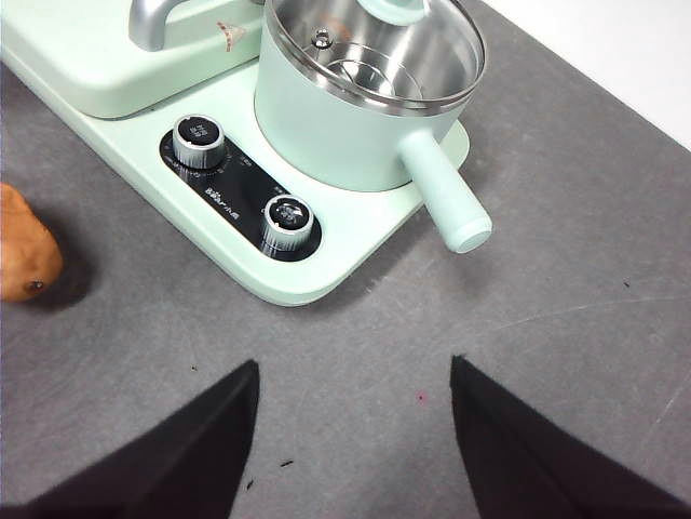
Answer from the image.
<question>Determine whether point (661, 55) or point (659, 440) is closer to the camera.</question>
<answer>point (659, 440)</answer>
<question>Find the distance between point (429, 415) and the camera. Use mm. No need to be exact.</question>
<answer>353</answer>
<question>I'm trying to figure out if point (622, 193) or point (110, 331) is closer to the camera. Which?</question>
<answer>point (110, 331)</answer>
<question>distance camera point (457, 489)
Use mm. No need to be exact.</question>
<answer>332</answer>
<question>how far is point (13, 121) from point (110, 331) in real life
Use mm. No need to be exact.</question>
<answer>196</answer>
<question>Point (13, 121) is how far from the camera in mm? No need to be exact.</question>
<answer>379</answer>
